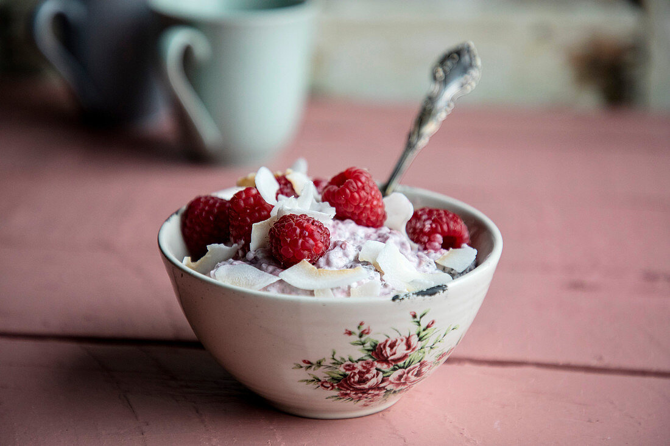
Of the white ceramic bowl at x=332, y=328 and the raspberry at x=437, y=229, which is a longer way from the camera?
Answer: the raspberry
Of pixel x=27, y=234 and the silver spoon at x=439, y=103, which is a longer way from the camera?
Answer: pixel x=27, y=234
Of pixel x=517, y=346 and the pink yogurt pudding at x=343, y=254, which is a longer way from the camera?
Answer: pixel x=517, y=346
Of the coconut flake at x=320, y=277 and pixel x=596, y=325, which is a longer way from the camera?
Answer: pixel x=596, y=325
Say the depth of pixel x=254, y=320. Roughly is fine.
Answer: 34 cm
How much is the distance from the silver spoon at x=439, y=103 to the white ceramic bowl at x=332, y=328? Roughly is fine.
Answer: 15 cm
